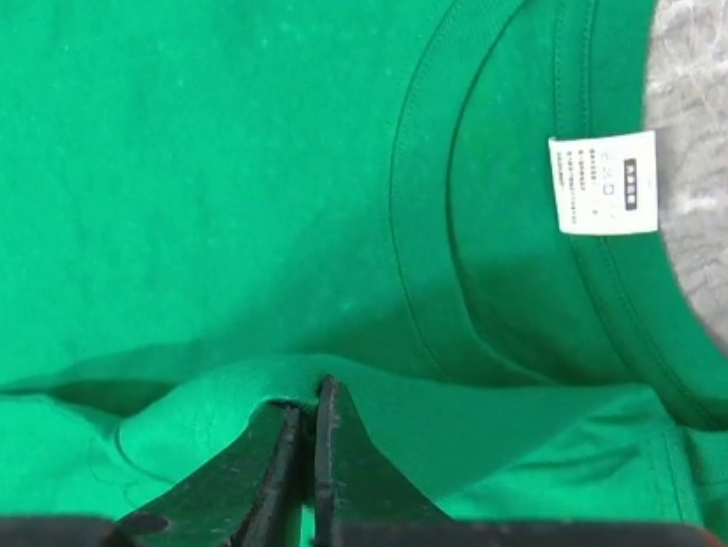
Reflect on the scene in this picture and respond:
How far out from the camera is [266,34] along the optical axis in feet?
0.802

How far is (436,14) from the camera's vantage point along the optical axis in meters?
0.228

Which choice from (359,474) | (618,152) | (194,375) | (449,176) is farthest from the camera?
(194,375)

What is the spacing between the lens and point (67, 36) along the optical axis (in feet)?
0.869

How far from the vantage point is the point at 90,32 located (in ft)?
0.859

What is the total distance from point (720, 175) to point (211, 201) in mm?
175

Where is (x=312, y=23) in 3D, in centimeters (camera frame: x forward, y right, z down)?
(24.0, -1.8, -8.5)

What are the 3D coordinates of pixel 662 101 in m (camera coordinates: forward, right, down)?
(0.218, 0.091, -0.053)

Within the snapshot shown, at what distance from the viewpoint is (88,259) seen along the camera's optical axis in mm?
286

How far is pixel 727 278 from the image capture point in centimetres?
22.4

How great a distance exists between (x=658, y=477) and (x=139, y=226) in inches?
8.34

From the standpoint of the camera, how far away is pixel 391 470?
0.094 m

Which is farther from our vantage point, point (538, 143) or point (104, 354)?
point (104, 354)

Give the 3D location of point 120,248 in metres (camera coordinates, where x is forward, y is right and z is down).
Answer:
(0.281, -0.100, -0.010)

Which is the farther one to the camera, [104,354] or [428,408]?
[104,354]

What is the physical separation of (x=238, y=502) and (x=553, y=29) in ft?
0.615

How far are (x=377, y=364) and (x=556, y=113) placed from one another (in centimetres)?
10.9

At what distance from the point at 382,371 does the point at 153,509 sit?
0.537 feet

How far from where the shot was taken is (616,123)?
8.69 inches

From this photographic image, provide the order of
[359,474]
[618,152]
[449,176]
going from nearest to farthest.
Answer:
[359,474]
[618,152]
[449,176]

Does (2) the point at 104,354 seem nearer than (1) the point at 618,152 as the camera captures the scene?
No

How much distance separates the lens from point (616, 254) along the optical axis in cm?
22.9

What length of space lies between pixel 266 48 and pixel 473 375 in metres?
0.138
